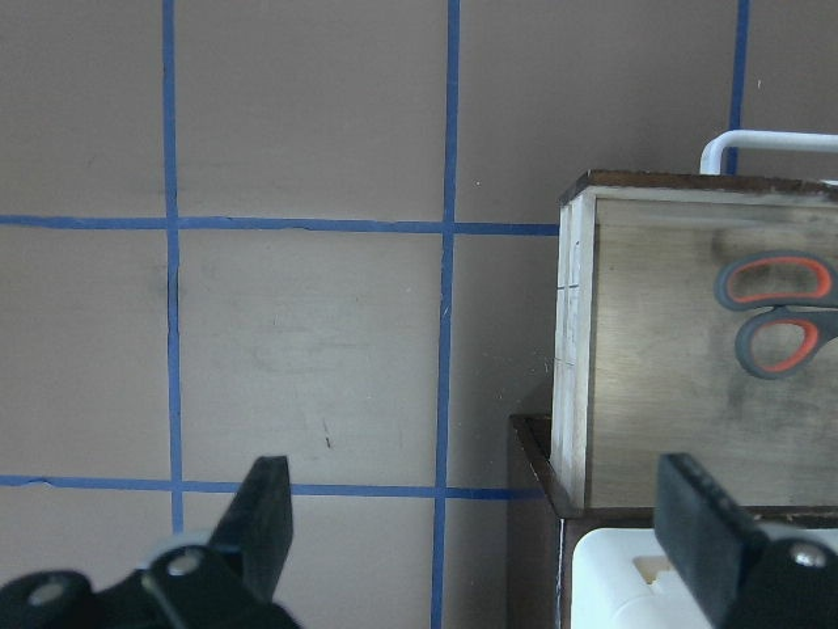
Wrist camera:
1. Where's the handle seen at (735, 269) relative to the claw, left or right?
right
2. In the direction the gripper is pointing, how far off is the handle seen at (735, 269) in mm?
267 millimetres
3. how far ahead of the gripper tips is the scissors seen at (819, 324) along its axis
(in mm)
260 millimetres
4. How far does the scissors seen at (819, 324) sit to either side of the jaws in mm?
246 millimetres to the right
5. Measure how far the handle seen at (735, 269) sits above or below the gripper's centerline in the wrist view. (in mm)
14 millimetres up
